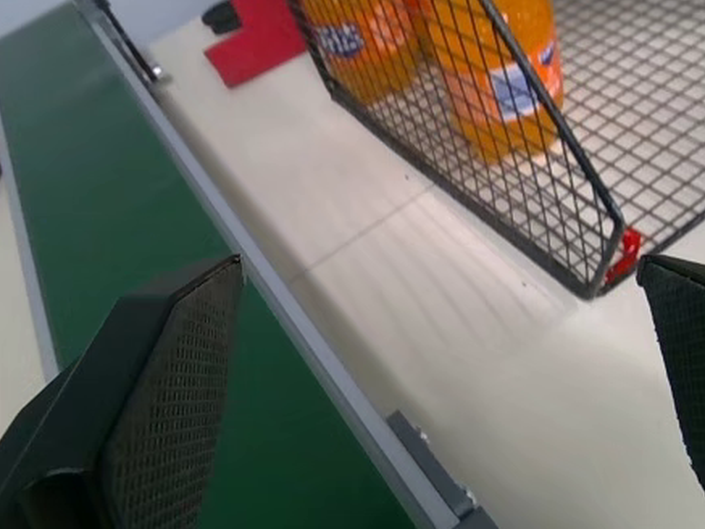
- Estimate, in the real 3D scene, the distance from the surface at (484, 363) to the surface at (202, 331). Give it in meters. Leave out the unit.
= 0.204
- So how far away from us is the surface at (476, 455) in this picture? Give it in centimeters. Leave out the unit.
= 24.9
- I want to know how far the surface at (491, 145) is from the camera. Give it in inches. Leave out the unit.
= 13.1
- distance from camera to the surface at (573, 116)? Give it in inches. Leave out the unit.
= 13.9
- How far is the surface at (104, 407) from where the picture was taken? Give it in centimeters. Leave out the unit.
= 6.5
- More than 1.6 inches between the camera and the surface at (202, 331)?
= Yep
